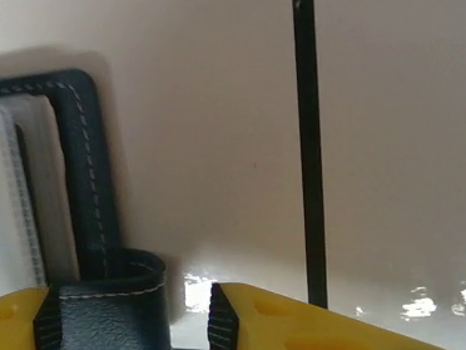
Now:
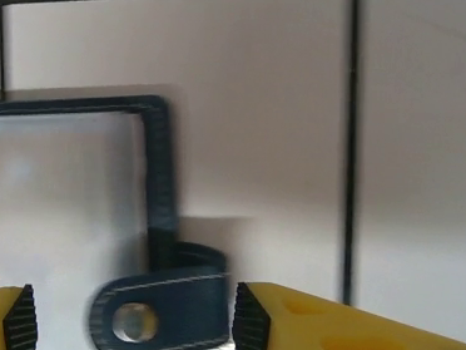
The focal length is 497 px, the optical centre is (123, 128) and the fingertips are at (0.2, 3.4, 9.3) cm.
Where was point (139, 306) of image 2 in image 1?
[74, 325]
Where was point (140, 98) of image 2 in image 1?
[57, 74]
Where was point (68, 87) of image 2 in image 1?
out of view
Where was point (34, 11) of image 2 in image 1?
out of view
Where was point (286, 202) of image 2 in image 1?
[237, 194]
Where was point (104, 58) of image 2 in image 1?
out of view
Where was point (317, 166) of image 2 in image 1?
[271, 143]
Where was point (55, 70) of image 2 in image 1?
out of view
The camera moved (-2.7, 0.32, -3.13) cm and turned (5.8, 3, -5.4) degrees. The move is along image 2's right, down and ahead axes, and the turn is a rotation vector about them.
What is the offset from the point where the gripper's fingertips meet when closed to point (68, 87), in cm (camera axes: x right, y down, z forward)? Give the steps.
Same point in image 1: out of view, so can't triangulate
Depth ≈ 14.7 cm
Right of the camera = (x - centre x) × depth / focal length = (68 - 123) × 14.7 / 497 = -1.6 cm
Down from the camera = (y - centre y) × depth / focal length = (87 - 128) × 14.7 / 497 = -1.2 cm
Offset = (right, down, depth) - fingertips = (-1.6, -1.2, 14.7) - (0.2, 3.4, 9.3) = (-1.8, -4.6, 5.4) cm
Between the fingers? no
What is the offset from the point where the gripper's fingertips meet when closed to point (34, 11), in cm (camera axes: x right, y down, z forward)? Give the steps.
Same point in image 1: out of view, so can't triangulate
Depth ≈ 14.7 cm
Right of the camera = (x - centre x) × depth / focal length = (34 - 123) × 14.7 / 497 = -2.6 cm
Down from the camera = (y - centre y) × depth / focal length = (11 - 128) × 14.7 / 497 = -3.5 cm
Offset = (right, down, depth) - fingertips = (-2.6, -3.5, 14.7) - (0.2, 3.4, 9.3) = (-2.8, -6.9, 5.4) cm
Between the fingers? no
